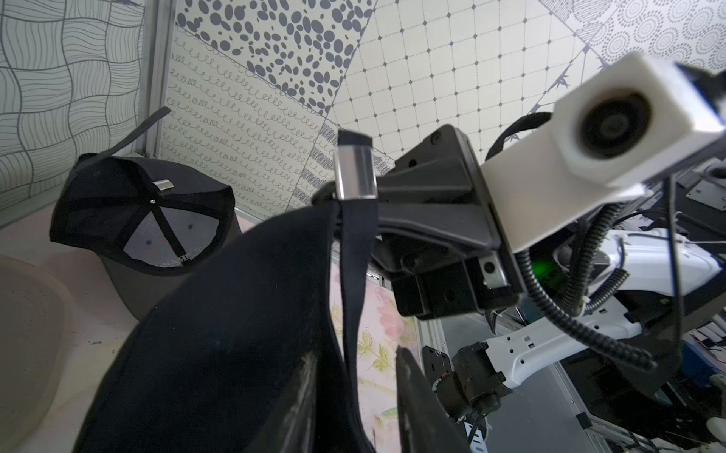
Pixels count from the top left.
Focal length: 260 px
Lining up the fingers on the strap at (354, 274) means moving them 0.1 centimetres left and 2.9 centimetres up.
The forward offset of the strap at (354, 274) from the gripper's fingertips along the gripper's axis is 1.3 centimetres.
